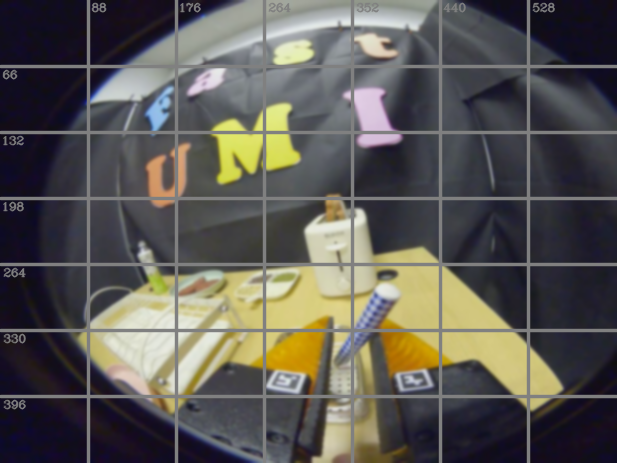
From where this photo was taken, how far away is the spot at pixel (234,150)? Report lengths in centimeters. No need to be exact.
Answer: 73
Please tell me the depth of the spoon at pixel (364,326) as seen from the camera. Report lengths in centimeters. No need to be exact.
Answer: 10
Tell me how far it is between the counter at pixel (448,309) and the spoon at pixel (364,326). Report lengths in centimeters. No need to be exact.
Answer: 26
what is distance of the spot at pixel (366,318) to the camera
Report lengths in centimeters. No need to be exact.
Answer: 9
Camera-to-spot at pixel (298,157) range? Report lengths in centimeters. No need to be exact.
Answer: 70
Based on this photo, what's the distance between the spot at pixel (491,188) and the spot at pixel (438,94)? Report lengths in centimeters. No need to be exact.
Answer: 50
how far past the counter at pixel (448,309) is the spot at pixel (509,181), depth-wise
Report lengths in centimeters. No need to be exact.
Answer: 18
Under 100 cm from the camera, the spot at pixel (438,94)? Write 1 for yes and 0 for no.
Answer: 1
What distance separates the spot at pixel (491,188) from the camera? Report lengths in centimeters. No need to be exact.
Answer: 55
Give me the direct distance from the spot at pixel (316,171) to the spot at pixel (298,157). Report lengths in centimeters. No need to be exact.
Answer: 9
